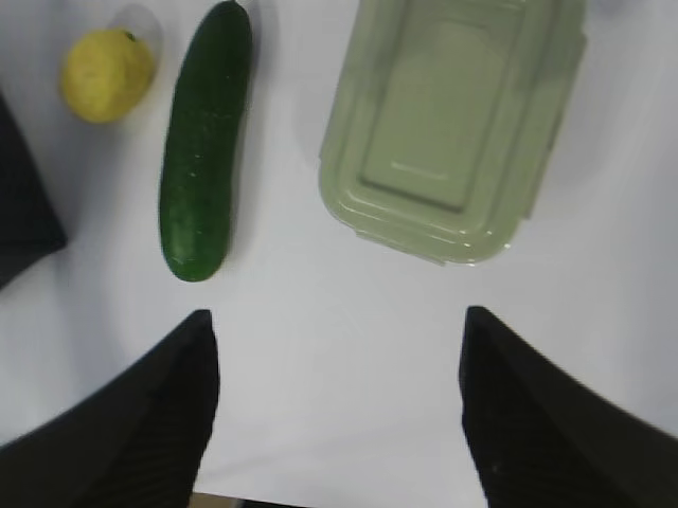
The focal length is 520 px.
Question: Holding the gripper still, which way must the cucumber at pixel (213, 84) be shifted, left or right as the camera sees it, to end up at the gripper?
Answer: Right

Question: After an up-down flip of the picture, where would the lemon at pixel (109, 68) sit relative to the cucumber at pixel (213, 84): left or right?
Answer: Left

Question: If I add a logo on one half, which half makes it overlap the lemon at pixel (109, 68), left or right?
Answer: Left

